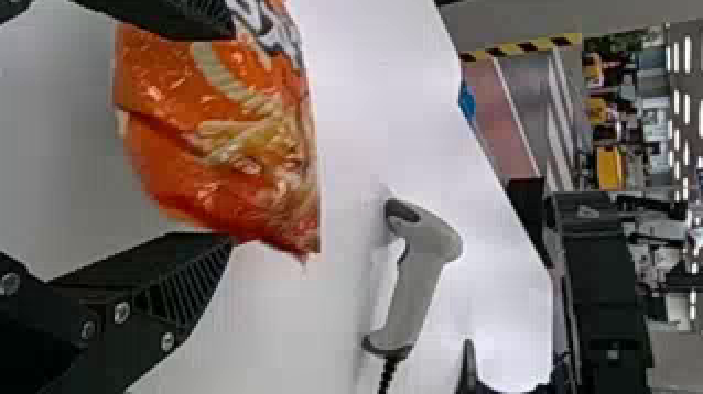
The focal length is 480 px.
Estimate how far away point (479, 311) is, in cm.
86.9
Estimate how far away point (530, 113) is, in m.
5.004
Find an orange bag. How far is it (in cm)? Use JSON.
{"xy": [217, 126], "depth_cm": 22.3}
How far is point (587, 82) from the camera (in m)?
8.900
